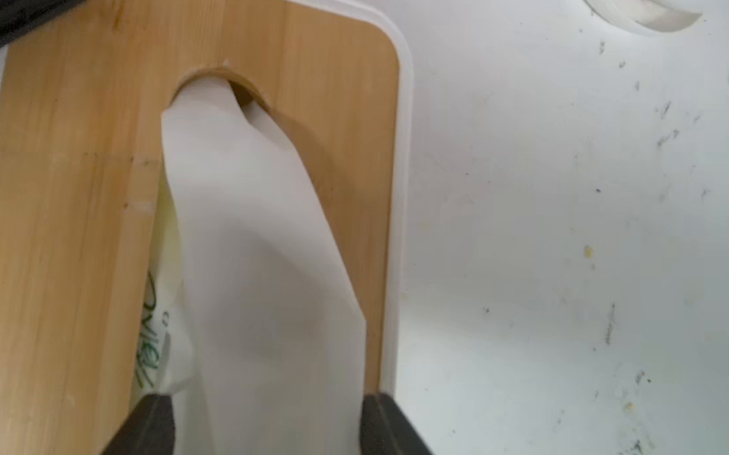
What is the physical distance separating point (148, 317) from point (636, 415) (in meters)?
0.282

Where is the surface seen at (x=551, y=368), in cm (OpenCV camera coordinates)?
(9.0, 6.5, 26.9)

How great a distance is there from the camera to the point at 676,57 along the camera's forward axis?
1.070 ft

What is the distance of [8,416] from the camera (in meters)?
0.095

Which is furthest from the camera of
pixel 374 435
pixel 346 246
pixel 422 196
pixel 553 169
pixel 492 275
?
pixel 553 169

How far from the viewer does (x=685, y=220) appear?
32.5 cm

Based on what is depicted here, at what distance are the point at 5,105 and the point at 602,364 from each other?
30.2cm

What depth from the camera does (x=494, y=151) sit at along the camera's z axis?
25.0 centimetres

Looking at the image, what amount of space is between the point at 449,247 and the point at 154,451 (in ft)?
0.574

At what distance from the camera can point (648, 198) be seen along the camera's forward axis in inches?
12.16

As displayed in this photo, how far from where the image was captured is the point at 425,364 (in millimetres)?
229

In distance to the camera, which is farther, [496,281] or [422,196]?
[496,281]

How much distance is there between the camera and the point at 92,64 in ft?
0.328

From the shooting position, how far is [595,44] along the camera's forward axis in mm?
290

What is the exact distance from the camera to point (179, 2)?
0.111 m

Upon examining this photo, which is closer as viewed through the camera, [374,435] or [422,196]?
[374,435]

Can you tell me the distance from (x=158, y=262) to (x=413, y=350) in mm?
142

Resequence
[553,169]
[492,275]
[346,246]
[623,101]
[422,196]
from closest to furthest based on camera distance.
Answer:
[346,246]
[422,196]
[492,275]
[553,169]
[623,101]

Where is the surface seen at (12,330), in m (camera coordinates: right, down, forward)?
(-0.084, 0.024, 0.094)

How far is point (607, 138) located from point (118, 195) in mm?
277

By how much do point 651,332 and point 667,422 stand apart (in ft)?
0.154

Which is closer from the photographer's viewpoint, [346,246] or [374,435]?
[374,435]

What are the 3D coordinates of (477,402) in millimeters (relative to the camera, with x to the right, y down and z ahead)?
(49, 76, 244)
